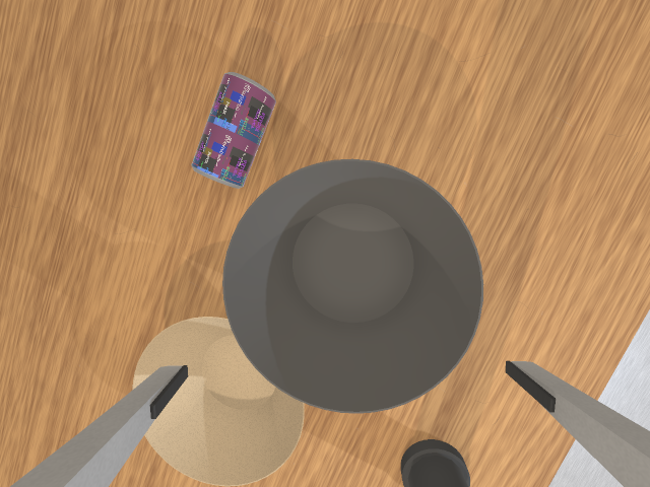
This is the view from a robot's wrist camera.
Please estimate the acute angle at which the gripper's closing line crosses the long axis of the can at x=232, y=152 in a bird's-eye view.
Around 66 degrees

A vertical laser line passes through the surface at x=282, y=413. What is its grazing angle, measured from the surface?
Around 37 degrees

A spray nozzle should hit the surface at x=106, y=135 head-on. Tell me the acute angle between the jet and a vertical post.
Around 0 degrees

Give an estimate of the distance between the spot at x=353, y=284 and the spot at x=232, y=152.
Around 0.23 metres

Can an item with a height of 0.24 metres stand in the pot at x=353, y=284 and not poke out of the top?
No

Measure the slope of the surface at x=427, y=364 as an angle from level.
Around 81 degrees

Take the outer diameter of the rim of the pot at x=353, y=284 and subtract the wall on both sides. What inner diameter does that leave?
Around 0.23 metres

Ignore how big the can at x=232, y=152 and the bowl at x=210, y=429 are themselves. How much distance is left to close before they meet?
Around 0.16 metres

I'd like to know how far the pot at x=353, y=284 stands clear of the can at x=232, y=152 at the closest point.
Around 0.08 metres

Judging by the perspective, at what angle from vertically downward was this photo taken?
Around 9 degrees

